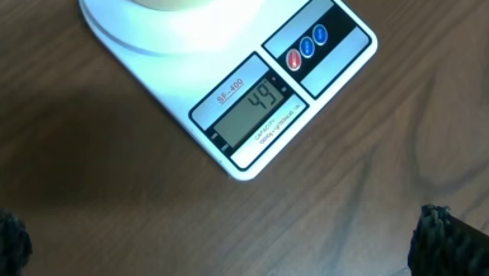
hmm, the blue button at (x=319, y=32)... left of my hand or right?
right
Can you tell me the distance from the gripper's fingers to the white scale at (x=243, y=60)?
8.1 inches
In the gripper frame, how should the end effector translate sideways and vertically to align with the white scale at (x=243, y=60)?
right 0.6 inches, down 1.5 inches
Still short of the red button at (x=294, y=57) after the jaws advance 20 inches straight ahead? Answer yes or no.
no
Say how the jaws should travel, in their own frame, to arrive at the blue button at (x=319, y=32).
right 2.8 inches, down 0.9 inches, forward 8.7 inches
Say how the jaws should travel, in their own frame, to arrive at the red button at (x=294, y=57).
right 2.0 inches, down 1.5 inches, forward 8.2 inches
